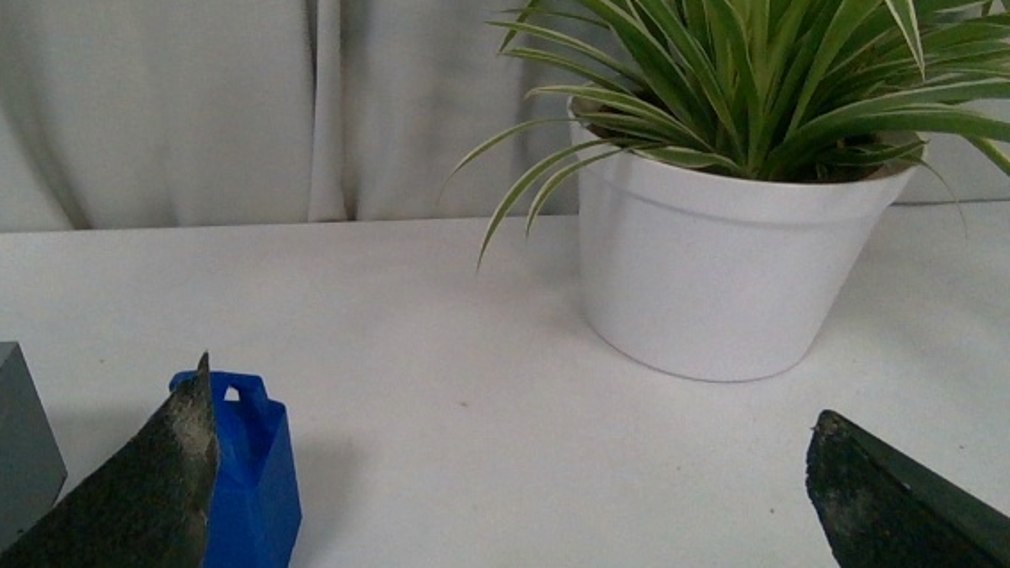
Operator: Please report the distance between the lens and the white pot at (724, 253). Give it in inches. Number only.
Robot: 13.7
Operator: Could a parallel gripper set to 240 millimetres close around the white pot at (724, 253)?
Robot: Yes.
